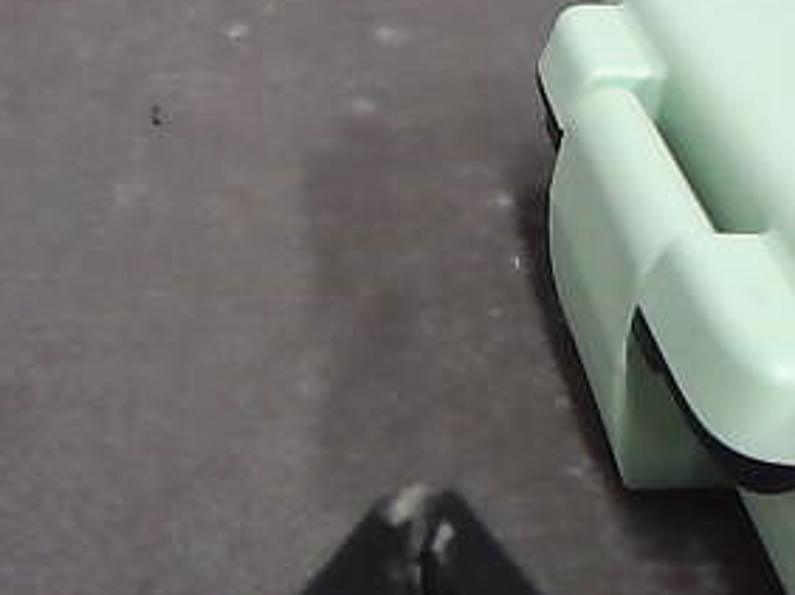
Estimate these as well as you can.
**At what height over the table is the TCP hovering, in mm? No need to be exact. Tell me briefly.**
The tips are 121 mm up.

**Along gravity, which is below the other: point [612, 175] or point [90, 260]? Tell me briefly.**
Point [90, 260] is lower.

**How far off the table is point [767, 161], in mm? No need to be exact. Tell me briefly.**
Its height is 83 mm.

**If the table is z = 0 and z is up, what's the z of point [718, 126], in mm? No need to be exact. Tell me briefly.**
Its height is 79 mm.

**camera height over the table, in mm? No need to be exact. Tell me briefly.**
It's 210 mm up.

